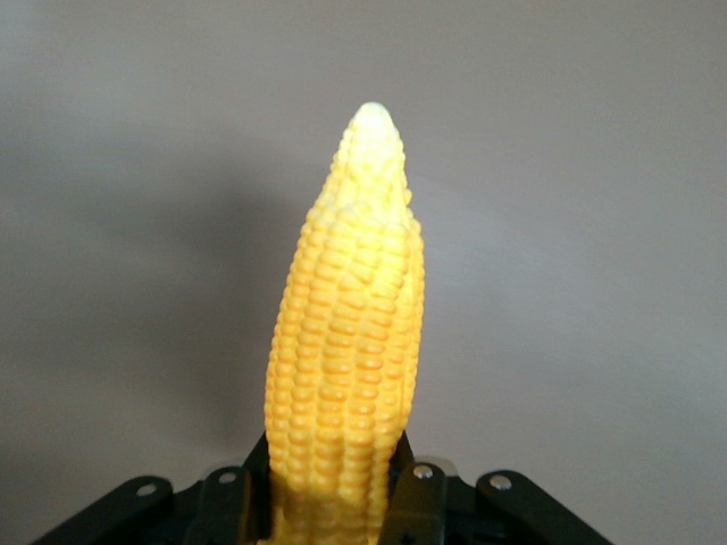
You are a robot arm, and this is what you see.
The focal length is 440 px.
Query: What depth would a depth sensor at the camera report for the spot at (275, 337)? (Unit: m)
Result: about 0.125 meters
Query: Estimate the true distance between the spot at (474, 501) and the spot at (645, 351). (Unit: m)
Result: about 0.239 meters
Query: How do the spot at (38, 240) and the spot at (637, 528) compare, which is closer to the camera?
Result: the spot at (38, 240)
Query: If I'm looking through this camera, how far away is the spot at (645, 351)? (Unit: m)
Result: about 0.289 meters
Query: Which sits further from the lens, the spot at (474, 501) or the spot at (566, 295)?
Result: the spot at (566, 295)
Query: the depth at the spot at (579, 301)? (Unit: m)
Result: about 0.282 meters
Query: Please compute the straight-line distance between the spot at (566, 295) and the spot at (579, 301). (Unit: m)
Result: about 0.010 meters
